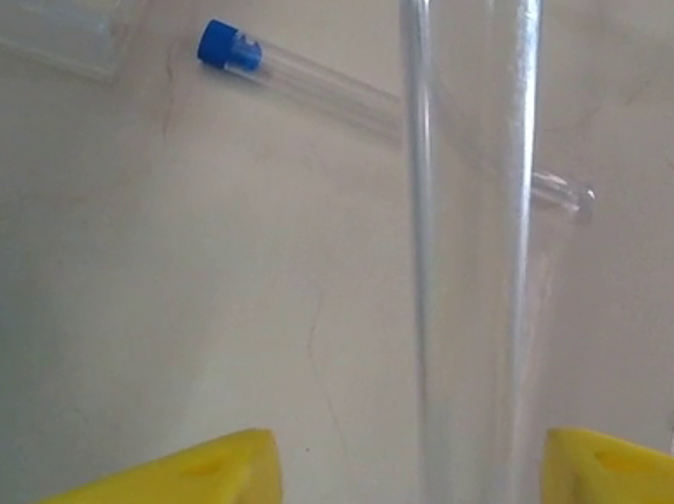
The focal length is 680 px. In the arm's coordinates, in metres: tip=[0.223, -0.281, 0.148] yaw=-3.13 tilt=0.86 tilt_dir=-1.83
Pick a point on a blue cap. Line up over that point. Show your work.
Blue cap: at (223, 45)
Spot straight below the gripper: (290, 471)
Error right in the image: about -0.032 m
Error up in the image: about 0.141 m
Image right, in the arm's axes = (cos(yaw), sin(yaw)) = (cos(-3.13), sin(-3.13)) = (-1.000, -0.012)
Image up, in the arm's axes = (-sin(yaw), cos(yaw)) = (0.012, -1.000)
Move = error right * image right + error up * image up = -0.032 * (-1.000, -0.012) + 0.141 * (0.012, -1.000) = (0.034, -0.141) m
Goal = tip + move = (0.223, -0.281) + (0.034, -0.141) = (0.257, -0.422) m
Distance to move = sqrt(0.034^2 + (-0.141)^2) = 0.145 m
Lined up before moving (within 0.02 m)? 0.145 >= 0.02, so no
